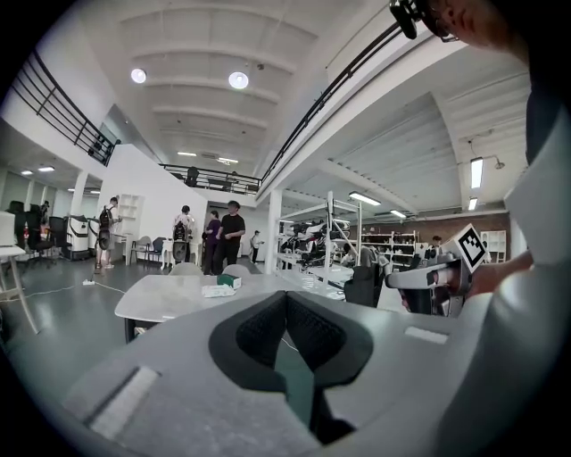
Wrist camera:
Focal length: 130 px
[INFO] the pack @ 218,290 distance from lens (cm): 77
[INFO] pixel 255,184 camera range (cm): 643
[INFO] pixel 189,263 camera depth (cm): 120
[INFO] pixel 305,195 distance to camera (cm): 470
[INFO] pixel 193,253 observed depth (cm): 341
